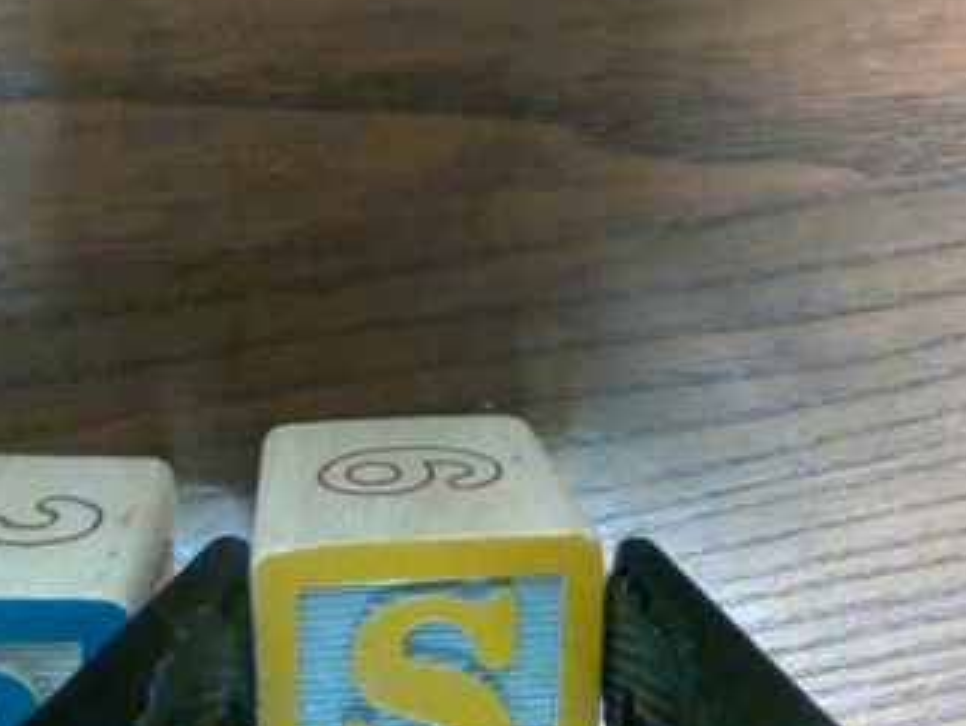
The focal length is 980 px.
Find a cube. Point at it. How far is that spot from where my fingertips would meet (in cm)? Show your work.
Where the fingertips would meet: pixel (411, 597), depth: about 9.5 cm
Cube: pixel (424, 535), depth: about 8.1 cm
Forward = object depth - fingertip depth = 8.1 - 9.5 = -1.4 cm
Right of the fingertips: about 0.1 cm
Down from the fingertips: about -1.0 cm
Distance = sqrt(forward^2 + right^2 + down^2) = sqrt((-1.4)^2 + 0.1^2 + (-1.0)^2) = 1.7 cm
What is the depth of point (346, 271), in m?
0.106
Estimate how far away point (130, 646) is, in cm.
7.1
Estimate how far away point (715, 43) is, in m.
0.107
